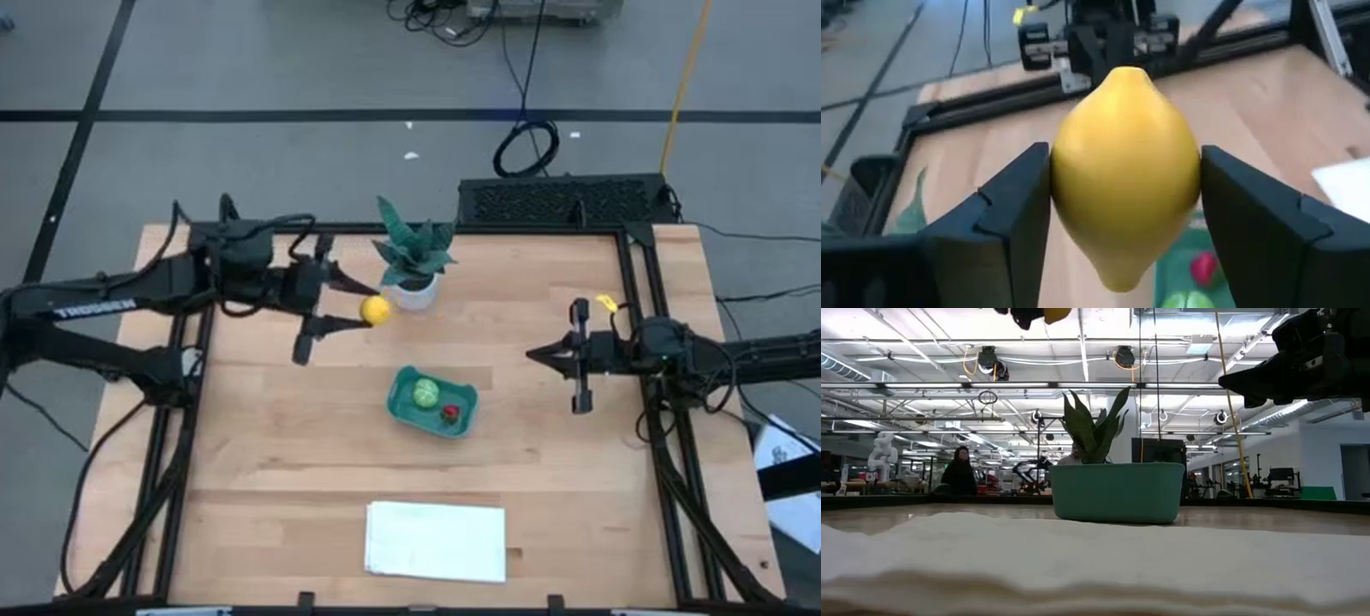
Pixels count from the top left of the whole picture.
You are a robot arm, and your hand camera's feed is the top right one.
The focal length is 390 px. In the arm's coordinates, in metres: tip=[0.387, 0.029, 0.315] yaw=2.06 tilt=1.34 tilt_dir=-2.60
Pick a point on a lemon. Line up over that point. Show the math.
Lemon: at (1128, 171)
Going straight down, the gripper lands at: (1135, 167)
Error right in the image: about -0.001 m
Error up in the image: about -0.014 m
Image right, in the arm's axes = (cos(yaw), sin(yaw)) = (cos(2.06), sin(2.06)) = (-0.470, 0.883)
Image up, in the arm's axes = (-sin(yaw), cos(yaw)) = (-0.883, -0.470)
Move = error right * image right + error up * image up = -0.001 * (-0.470, 0.883) + (-0.014) * (-0.883, -0.470) = (0.013, 0.006) m
New position = tip + move = (0.387, 0.029) + (0.013, 0.006) = (0.400, 0.035) m
Distance to move = sqrt(0.013^2 + 0.006^2) = 0.014 m
Lined up already (within 0.02 m)? 0.014 < 0.02, so yes
